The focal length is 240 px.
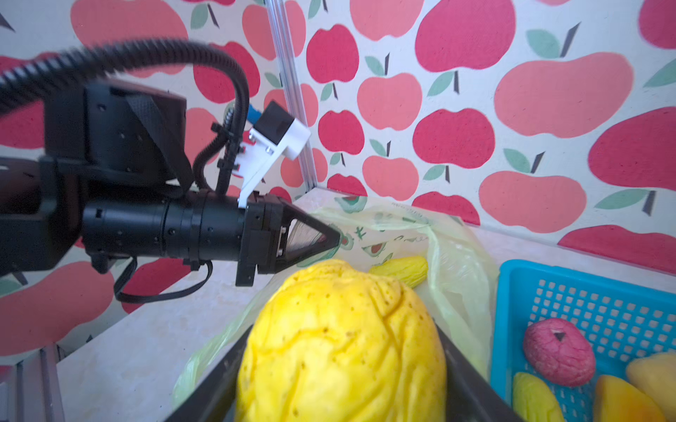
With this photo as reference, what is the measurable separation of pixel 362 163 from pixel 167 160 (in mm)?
634

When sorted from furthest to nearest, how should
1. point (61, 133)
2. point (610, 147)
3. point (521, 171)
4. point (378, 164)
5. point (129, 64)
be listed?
point (378, 164) → point (521, 171) → point (610, 147) → point (61, 133) → point (129, 64)

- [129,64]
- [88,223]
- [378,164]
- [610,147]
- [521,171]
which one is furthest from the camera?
[378,164]

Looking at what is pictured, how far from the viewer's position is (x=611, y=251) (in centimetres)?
47.6

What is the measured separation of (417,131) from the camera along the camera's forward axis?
617mm

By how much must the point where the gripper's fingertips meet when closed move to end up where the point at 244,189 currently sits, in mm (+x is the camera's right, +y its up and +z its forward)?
(-82, 61, 108)

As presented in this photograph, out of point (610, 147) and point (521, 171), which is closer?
point (610, 147)

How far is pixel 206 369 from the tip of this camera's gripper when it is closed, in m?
0.149

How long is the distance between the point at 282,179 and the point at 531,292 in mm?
730

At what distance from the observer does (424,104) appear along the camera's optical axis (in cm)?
58.0

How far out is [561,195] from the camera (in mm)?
489

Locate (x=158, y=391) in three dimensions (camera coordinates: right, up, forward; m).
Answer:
(-0.283, -0.274, 0.366)

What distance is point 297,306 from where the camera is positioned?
70 millimetres

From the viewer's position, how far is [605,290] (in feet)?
0.994

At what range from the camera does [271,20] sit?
2.288ft

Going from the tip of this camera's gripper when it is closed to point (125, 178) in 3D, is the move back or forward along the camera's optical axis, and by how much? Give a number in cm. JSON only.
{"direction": "forward", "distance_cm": 6.6}

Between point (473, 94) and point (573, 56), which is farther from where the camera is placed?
point (473, 94)

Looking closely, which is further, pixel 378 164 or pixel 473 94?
pixel 378 164

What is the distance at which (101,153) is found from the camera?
0.495ft

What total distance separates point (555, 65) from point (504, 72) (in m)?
0.076

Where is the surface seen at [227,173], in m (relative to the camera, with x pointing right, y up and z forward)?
(-0.100, 0.024, 0.210)

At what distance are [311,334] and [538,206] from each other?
2.088 feet

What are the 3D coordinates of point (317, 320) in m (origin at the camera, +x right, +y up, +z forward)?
(-0.007, -0.031, 0.066)

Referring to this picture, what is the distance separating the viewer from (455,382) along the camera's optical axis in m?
0.066

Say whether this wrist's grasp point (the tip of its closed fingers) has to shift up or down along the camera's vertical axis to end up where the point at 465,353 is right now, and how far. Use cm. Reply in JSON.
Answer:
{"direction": "down", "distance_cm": 8.9}

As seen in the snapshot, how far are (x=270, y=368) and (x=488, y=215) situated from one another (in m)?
0.656

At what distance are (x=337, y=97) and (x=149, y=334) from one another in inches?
27.37
